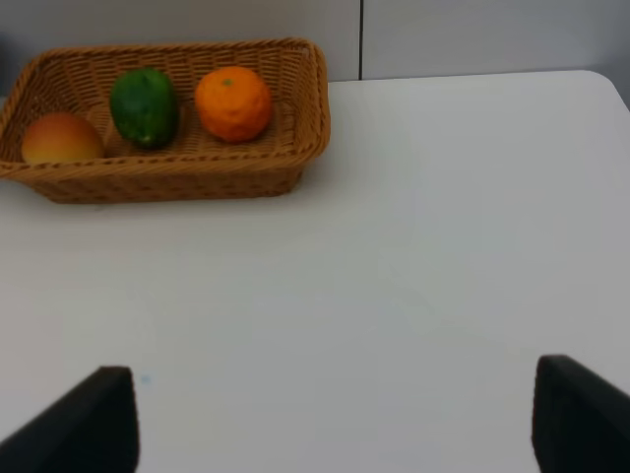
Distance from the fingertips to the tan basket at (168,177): 16.4 in.
